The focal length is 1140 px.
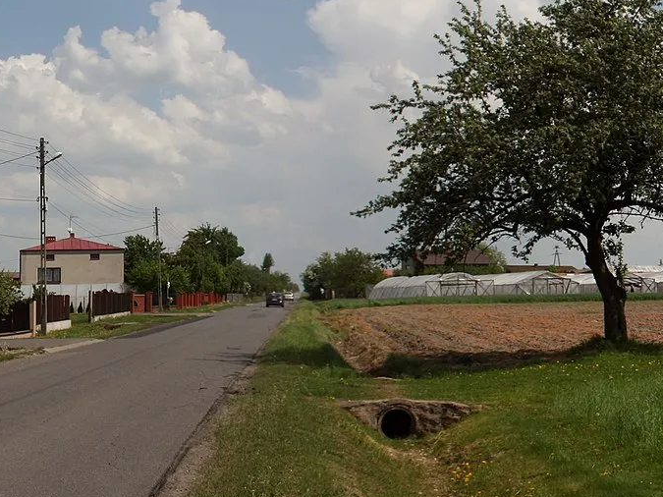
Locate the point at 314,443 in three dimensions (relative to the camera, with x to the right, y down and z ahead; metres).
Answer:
(-0.18, 2.34, 13.88)

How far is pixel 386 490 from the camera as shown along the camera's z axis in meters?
12.0

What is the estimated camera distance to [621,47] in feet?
81.3

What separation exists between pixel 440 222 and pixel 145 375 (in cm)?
752

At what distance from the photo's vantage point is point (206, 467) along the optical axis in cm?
1252

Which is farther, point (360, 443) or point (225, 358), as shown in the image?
point (225, 358)

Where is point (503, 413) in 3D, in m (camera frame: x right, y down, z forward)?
(2.57, 2.43, 16.89)

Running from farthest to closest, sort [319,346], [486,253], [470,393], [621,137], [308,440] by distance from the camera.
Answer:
[319,346] > [486,253] > [621,137] > [470,393] > [308,440]

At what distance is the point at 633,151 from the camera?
2481 centimetres

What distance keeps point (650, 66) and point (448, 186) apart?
528cm

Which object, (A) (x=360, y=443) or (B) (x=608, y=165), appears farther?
(B) (x=608, y=165)

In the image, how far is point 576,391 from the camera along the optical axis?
1787 cm

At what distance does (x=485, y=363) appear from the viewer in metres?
26.8

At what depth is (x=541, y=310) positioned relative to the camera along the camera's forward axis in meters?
76.5

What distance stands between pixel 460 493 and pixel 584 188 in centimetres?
1336

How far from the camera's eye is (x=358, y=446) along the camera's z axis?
1491 centimetres

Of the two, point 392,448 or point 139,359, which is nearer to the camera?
point 392,448

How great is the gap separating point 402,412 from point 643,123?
9127 millimetres

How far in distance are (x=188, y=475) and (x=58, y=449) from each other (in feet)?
8.21

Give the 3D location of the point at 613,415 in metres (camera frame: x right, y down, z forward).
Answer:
(3.45, 2.04, 13.82)

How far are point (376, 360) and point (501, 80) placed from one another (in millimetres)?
10285

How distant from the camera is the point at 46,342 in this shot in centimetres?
4412

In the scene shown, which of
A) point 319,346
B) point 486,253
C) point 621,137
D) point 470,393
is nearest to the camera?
point 470,393
